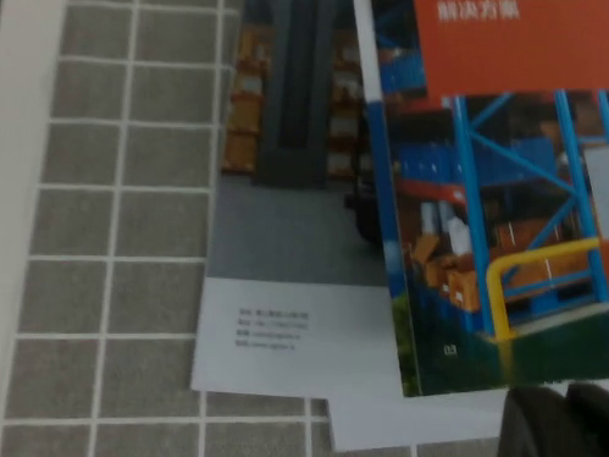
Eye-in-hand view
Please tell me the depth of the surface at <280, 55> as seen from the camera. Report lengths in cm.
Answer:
41.9 cm
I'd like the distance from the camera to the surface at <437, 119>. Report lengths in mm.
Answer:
336 mm
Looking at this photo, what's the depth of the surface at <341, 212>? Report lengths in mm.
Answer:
377 mm
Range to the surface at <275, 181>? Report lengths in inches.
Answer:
15.1 in
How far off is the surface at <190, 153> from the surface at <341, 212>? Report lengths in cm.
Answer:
8.6 cm
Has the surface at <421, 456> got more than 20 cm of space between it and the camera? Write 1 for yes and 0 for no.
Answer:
1
